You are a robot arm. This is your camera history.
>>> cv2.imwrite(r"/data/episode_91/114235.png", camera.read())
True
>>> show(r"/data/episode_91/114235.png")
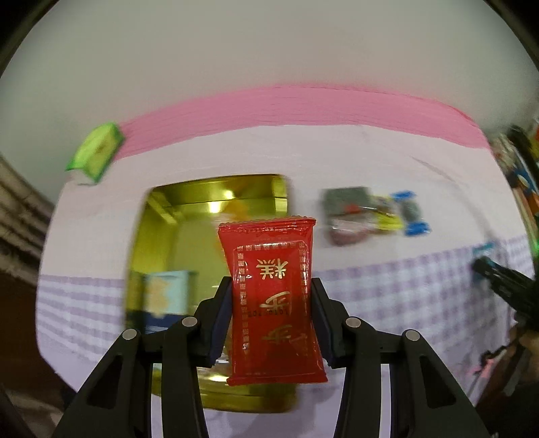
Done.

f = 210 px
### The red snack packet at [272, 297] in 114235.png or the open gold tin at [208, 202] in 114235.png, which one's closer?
red snack packet

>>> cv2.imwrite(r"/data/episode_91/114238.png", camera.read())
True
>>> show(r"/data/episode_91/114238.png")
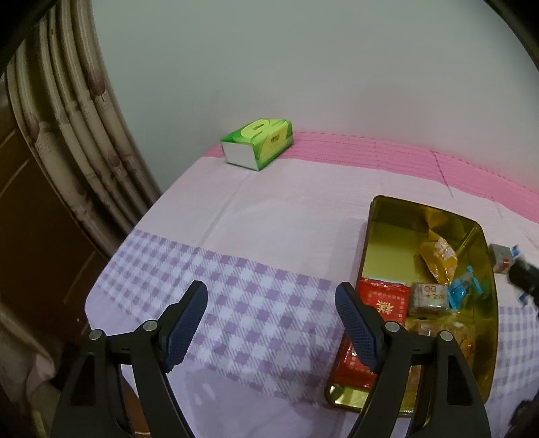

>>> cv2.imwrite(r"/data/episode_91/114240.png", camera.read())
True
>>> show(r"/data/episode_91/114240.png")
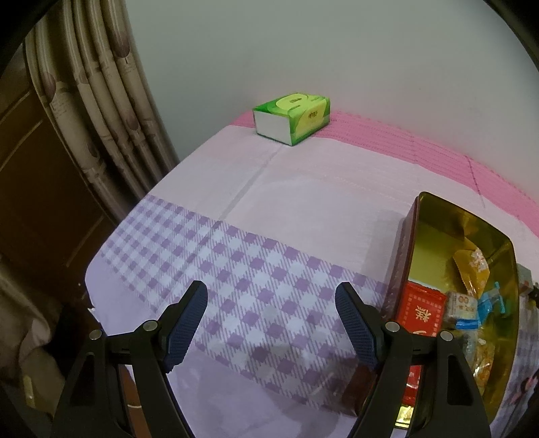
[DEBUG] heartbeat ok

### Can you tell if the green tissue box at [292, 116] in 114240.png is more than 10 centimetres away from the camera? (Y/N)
Y

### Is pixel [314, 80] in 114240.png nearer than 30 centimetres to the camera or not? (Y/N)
N

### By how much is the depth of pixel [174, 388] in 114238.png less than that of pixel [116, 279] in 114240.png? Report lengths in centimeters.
6.5

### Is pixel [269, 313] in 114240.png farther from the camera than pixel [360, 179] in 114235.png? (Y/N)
N

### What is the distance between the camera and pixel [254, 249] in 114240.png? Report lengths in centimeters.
22.9

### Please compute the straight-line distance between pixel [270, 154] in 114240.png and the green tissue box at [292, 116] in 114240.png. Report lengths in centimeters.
7.7

